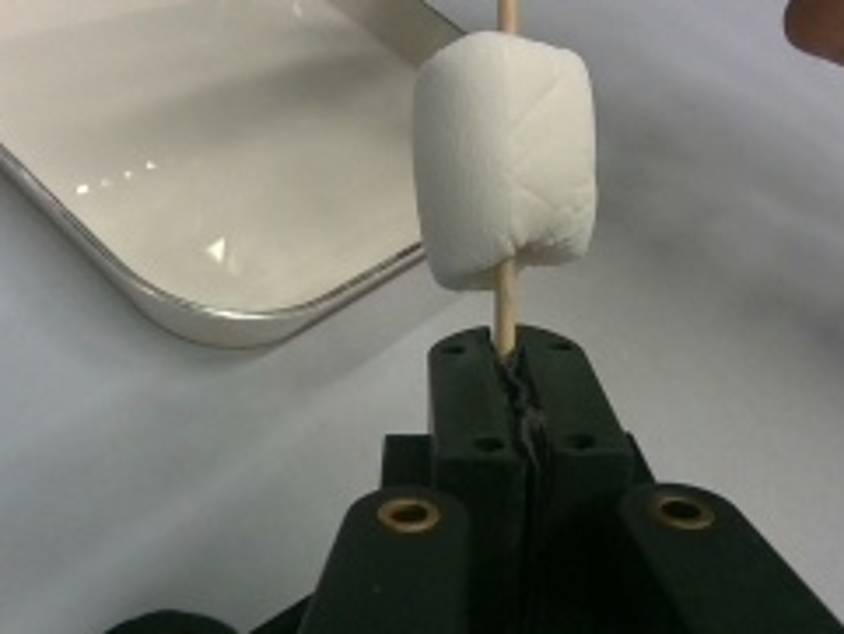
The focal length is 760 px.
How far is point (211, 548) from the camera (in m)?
0.141
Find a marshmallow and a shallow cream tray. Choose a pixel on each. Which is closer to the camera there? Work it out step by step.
Marshmallow: at (502, 113), depth ≈ 9.7 cm
Shallow cream tray: at (176, 78), depth ≈ 21.8 cm
Compare the depths: 9.7 < 21.8
Answer: marshmallow
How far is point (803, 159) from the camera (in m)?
0.312
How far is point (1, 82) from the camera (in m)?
0.195
